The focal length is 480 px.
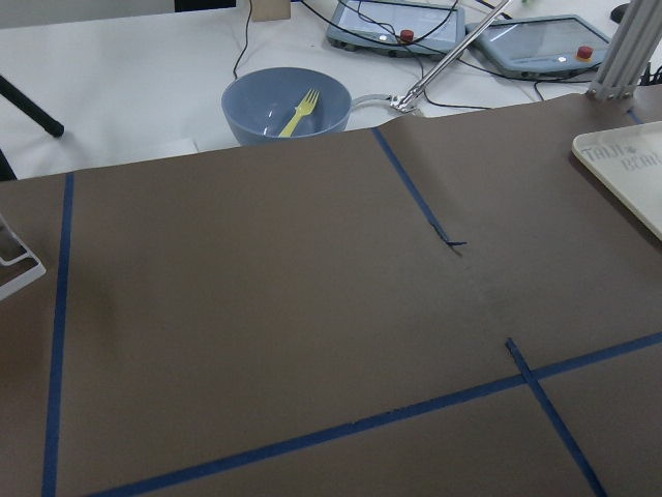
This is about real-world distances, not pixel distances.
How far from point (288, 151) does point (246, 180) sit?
0.075 meters

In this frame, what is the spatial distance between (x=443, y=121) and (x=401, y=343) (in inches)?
14.56

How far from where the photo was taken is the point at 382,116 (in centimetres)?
86.5

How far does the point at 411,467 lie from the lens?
37.8 centimetres

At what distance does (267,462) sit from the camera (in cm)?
37.6

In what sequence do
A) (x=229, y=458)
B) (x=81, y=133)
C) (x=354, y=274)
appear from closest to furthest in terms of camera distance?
1. (x=229, y=458)
2. (x=354, y=274)
3. (x=81, y=133)

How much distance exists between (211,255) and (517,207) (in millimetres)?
360

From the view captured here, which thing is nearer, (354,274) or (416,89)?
(354,274)

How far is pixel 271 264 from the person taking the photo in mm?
503

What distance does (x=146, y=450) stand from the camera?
0.377m

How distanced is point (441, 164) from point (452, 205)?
0.077 meters

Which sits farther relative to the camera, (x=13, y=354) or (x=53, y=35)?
(x=53, y=35)

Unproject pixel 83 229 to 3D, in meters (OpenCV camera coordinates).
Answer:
(-0.270, -0.024, 0.523)

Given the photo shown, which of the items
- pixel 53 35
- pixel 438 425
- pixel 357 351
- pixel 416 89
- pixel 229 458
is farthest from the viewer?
pixel 53 35

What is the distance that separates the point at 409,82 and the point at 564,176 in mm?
429

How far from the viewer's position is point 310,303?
47.3 cm

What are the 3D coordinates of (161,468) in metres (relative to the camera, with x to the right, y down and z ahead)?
(-0.130, 0.167, 0.369)

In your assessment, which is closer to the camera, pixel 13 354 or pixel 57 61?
pixel 13 354

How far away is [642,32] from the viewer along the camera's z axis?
663 millimetres

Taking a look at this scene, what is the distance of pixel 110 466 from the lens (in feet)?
1.209

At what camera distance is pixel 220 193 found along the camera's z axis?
22.47 inches

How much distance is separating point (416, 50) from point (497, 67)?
0.170 meters

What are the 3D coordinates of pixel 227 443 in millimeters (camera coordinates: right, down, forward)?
(-83, 153, 383)
